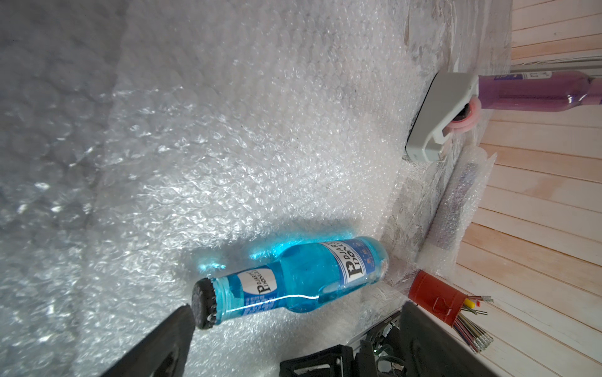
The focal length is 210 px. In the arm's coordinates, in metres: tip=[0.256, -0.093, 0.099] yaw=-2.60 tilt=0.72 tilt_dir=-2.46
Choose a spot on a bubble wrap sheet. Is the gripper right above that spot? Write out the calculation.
Bubble wrap sheet: at (205, 128)
Where the gripper would land: (221, 233)
Offset right in the image ≈ 0.000 m
Offset up in the image ≈ 0.069 m
Image right, in the arm's axes = (cos(yaw), sin(yaw)) = (cos(-2.60), sin(-2.60)) = (-0.857, -0.516)
Image up, in the arm's axes = (-sin(yaw), cos(yaw)) = (0.516, -0.857)
Move = offset right × image right + offset up × image up = 0.000 × (-0.857, -0.516) + 0.069 × (0.516, -0.857) = (0.036, -0.059) m
New position = tip + move = (0.256, -0.093) + (0.036, -0.059) = (0.292, -0.152) m
Distance to move = √(0.036² + (-0.059)²) = 0.069 m
Lined up (within 0.02 m)? 0.069 ≥ 0.02, so no
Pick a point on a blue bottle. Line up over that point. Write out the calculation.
Blue bottle: at (316, 272)
Where the gripper would land: (221, 233)
Offset right in the image ≈ 0.057 m
Offset up in the image ≈ -0.038 m
Image right, in the arm's axes = (cos(yaw), sin(yaw)) = (cos(-2.60), sin(-2.60)) = (-0.857, -0.516)
Image up, in the arm's axes = (-sin(yaw), cos(yaw)) = (0.516, -0.857)
Move = offset right × image right + offset up × image up = 0.057 × (-0.857, -0.516) + (-0.038) × (0.516, -0.857) = (-0.068, 0.003) m
New position = tip + move = (0.256, -0.093) + (-0.068, 0.003) = (0.188, -0.090) m
Distance to move = √((-0.068)² + 0.003²) = 0.068 m
Lined up before moving (within 0.02 m)? 0.068 ≥ 0.02, so no
